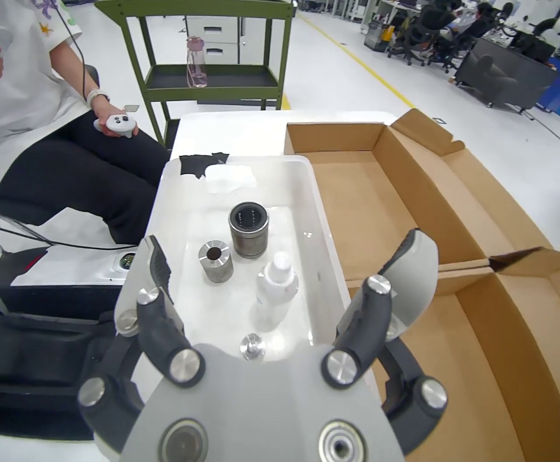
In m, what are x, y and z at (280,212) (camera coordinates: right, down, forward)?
(0.009, -0.017, 0.357)

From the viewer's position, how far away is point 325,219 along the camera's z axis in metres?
0.233

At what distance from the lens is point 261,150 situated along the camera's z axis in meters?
0.457

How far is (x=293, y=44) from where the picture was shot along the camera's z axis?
2.798m

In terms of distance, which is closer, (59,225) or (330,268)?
(330,268)

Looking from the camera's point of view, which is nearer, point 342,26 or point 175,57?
point 175,57

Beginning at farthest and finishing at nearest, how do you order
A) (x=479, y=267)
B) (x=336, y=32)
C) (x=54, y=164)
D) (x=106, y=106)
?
(x=336, y=32)
(x=106, y=106)
(x=54, y=164)
(x=479, y=267)

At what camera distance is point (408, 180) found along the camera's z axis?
36.8 cm

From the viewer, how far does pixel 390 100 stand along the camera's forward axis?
1.962 m

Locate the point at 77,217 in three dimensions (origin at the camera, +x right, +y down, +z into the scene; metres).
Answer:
(-0.934, -0.021, 0.947)

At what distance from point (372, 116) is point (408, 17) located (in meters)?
3.472

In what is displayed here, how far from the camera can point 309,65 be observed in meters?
2.360

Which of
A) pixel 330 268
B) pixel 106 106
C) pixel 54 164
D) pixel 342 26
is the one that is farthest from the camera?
pixel 342 26

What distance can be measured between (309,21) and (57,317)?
5.368 meters

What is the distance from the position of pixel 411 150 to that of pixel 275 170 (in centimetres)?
27.1

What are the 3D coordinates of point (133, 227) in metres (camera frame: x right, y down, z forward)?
(-0.383, 0.015, 0.555)

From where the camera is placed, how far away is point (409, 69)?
2.613 m

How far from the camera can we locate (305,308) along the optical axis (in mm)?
268

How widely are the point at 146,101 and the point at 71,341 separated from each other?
93.7cm

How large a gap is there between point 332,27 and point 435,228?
501.0 cm

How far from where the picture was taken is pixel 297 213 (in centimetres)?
34.1

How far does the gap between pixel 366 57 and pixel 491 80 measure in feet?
4.905

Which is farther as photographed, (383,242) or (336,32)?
(336,32)
